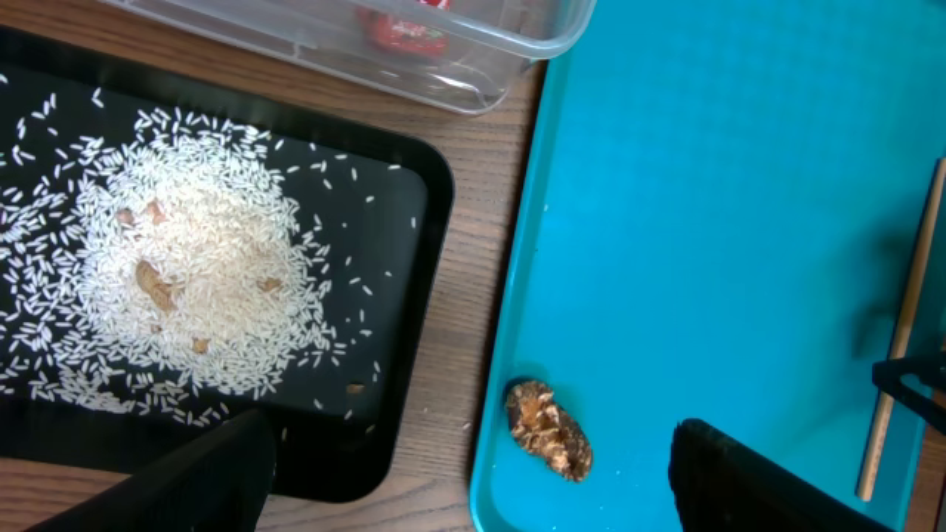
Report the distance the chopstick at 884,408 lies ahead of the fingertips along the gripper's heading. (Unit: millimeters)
183
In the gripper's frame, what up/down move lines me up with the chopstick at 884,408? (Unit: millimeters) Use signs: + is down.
161
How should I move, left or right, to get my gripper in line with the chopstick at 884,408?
right
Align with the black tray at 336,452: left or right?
left
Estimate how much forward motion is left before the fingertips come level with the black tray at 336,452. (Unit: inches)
5.0
